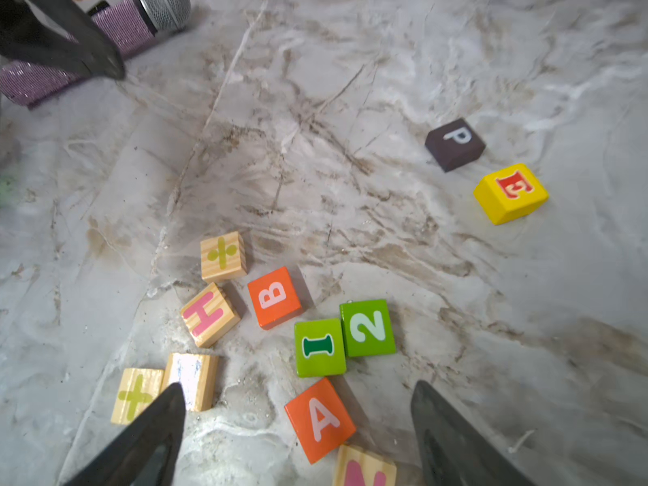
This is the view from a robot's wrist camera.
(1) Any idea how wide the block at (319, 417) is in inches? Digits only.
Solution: 1.2
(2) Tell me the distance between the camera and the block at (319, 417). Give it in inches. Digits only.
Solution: 5.9
